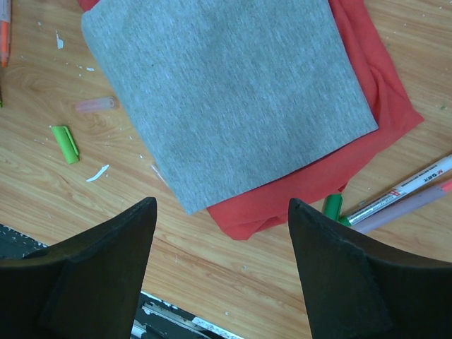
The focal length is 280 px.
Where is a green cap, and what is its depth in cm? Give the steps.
Location: (61, 133)
Opposite edges: (58, 126), (74, 162)
Span in the image = sqrt((74 - 58)**2 + (162 - 126)**2) = 39 px
Real span ~ 3.9 cm
Depth = focal length * real span / span in the image = 280 * 3.9 / 39 = 28.0 cm
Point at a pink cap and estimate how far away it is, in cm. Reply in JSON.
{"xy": [102, 104], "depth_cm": 26.3}
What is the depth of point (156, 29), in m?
0.215
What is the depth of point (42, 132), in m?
0.296
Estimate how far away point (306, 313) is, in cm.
27.3
